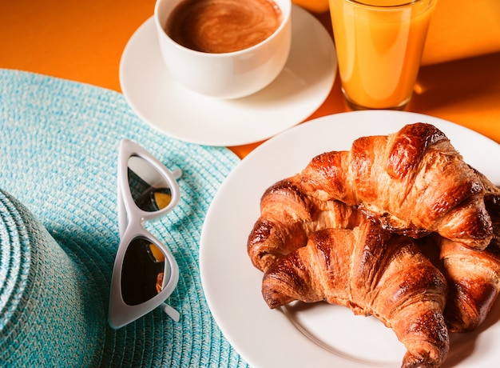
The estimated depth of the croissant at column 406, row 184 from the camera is 55.2 cm.
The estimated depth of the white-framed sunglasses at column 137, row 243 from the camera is 63.4 cm.
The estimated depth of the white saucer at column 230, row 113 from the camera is 71.8 cm.
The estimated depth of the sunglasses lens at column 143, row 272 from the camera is 62.4 cm.
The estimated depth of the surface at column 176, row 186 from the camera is 66.2 cm.
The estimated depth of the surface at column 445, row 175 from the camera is 54.5 cm.
